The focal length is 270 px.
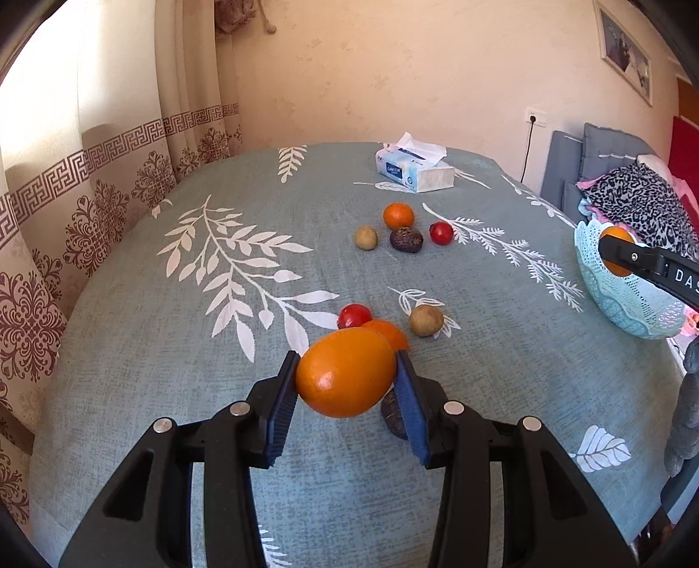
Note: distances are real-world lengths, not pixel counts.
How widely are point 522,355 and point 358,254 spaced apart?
201 millimetres

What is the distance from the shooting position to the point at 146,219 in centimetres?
36.8

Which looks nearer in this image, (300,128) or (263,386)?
(263,386)

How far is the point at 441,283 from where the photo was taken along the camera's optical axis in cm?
26.3

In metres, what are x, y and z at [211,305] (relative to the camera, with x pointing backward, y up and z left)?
(-0.241, -0.016, 0.133)

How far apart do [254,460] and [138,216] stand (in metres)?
0.63

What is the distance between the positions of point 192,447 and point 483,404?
0.596 ft

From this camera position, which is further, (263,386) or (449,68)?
(449,68)

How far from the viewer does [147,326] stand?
212 mm

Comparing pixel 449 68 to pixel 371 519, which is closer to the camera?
pixel 371 519

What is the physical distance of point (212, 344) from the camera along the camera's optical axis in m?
0.21

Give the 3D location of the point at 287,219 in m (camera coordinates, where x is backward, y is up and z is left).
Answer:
(-0.359, 0.097, 0.082)

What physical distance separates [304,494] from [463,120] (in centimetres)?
146.0

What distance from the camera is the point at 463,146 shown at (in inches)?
44.99

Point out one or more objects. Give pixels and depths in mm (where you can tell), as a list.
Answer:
- dark fruit [393, 415]
- tissue box [415, 168]: 396 mm
- teal leaf-print tablecloth [174, 350]: 198 mm
- tan fruit [426, 320]: 203 mm
- red fruit [441, 233]: 302 mm

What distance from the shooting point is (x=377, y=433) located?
6.11 inches

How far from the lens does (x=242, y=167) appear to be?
1.679 ft

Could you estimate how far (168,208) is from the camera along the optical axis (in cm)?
39.7
